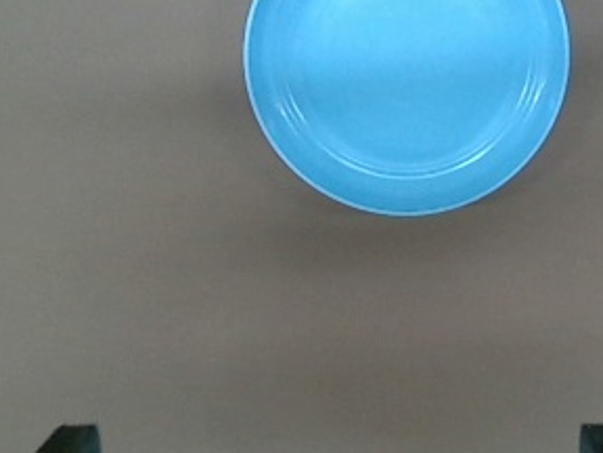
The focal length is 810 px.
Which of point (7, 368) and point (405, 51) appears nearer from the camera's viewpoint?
point (405, 51)

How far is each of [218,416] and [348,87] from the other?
258 mm

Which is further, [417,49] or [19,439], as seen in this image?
[19,439]

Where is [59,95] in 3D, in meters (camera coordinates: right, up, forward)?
(-0.154, 0.085, 0.533)

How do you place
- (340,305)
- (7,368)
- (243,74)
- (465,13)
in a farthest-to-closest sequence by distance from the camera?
(7,368)
(340,305)
(243,74)
(465,13)

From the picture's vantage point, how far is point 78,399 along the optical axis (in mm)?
612

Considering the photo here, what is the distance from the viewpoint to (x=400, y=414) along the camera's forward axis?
0.592 meters

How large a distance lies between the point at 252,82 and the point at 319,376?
21.7 centimetres

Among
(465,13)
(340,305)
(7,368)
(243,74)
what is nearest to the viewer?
(465,13)

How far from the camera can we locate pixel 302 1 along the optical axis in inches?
19.14

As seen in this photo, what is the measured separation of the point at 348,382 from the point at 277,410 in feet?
0.182

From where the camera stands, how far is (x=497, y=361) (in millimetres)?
570

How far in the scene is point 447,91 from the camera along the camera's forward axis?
0.500 m

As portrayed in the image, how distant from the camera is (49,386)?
61.0cm

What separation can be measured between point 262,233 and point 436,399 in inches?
6.77

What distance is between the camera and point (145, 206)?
554 millimetres

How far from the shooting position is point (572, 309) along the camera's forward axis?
550mm

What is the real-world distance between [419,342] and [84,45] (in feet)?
0.976

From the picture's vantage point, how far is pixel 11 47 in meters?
0.525

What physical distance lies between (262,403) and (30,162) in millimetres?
230

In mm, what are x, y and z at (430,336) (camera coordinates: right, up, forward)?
(90, -75, 568)

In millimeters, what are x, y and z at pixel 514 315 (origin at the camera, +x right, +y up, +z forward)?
(147, -61, 556)
